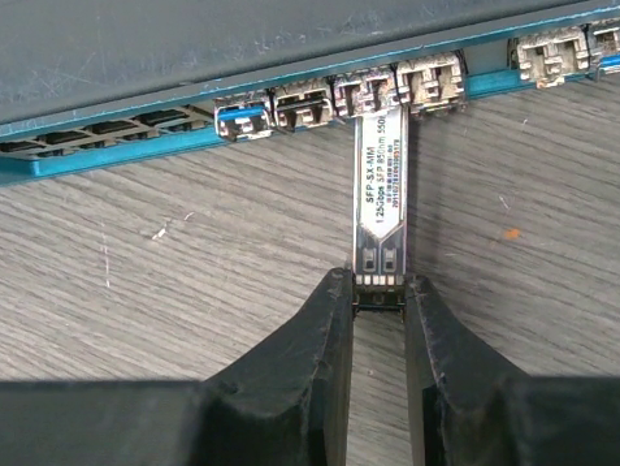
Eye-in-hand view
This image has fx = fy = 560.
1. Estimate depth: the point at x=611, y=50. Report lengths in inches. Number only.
4.2
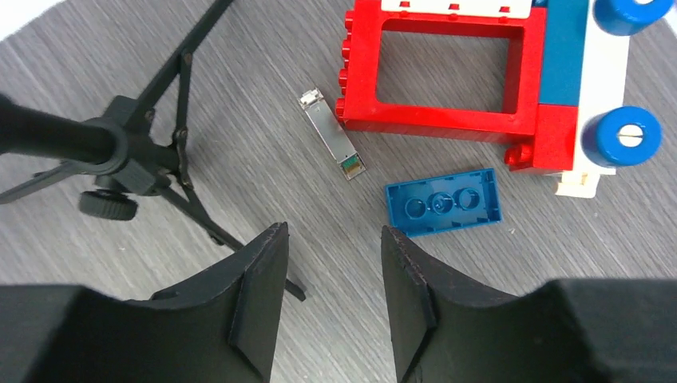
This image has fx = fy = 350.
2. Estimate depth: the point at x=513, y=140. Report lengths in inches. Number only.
7.4
